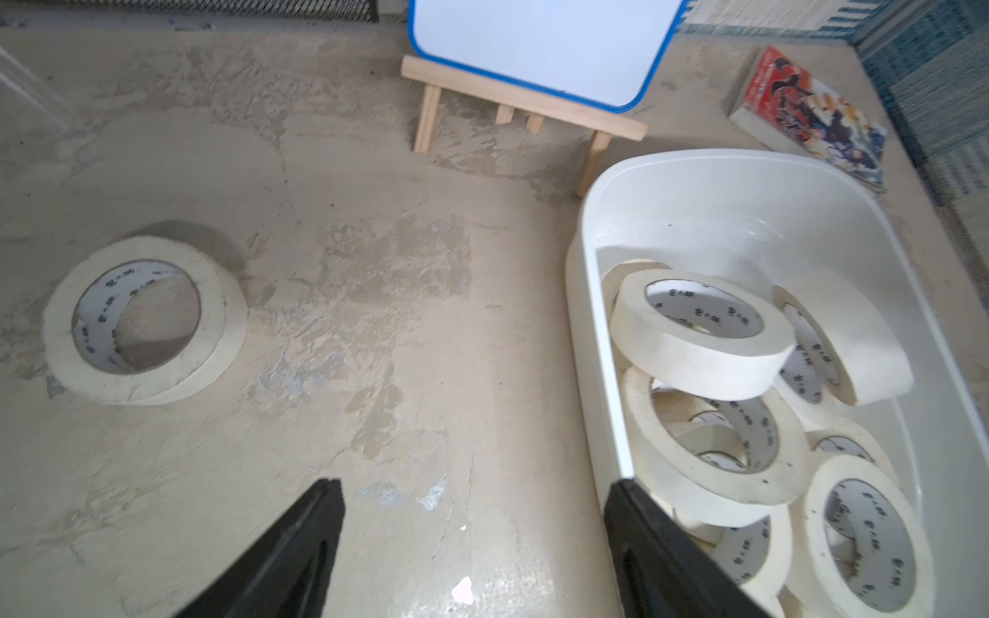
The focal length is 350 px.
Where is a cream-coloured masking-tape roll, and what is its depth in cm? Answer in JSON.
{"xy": [90, 297], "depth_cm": 24.8}
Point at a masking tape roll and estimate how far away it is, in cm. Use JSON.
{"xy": [726, 498], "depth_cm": 19.8}
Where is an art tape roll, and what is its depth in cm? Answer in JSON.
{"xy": [712, 320], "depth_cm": 29.3}
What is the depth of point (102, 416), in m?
0.26
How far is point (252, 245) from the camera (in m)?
0.30
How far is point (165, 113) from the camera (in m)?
0.32
